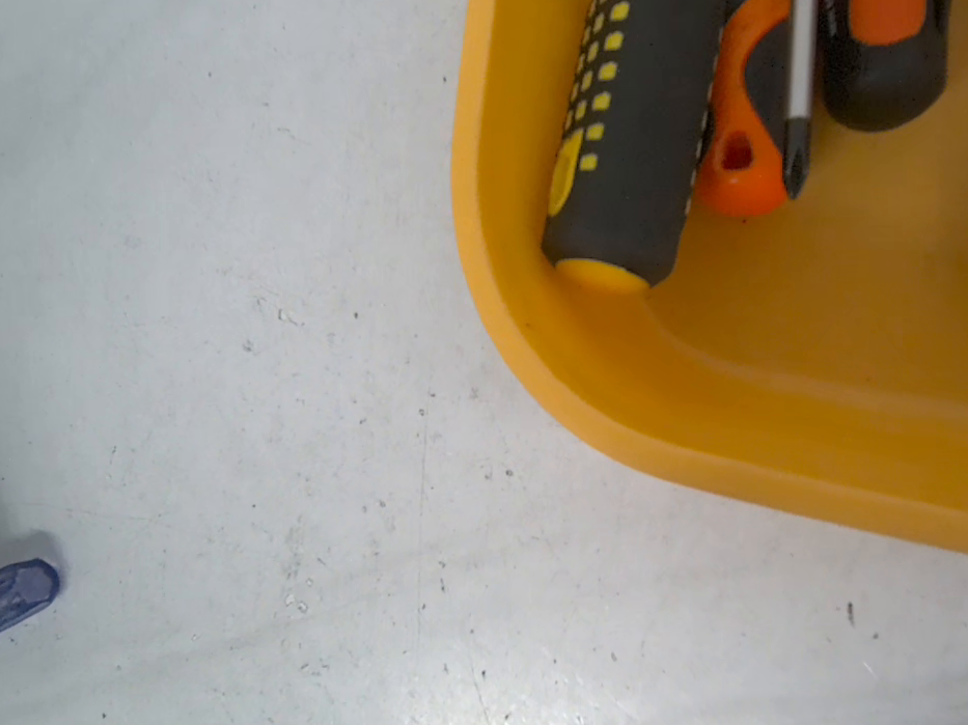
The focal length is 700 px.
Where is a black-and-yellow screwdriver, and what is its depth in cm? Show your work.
Location: (636, 115)
Opposite edges: (583, 25), (716, 53)
Apparent size = √((716 - 583)² + (53 - 25)²) = 136 px
Real size ≈ 2.7 cm
Depth = focal length · real size / apparent size = 700 · 2.7 / 136 = 13.9 cm
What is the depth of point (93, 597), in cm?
25.3
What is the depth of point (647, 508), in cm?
18.0
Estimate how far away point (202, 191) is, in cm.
22.9
